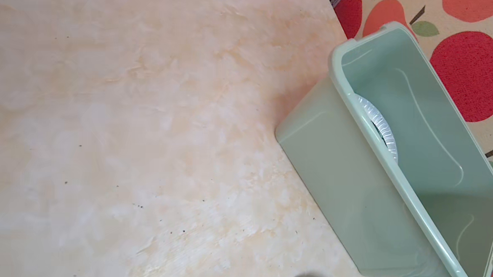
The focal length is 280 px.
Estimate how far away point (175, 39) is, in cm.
45.6
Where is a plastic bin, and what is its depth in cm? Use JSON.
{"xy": [415, 213], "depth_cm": 34.9}
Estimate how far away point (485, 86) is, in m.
0.60
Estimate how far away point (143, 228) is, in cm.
34.7
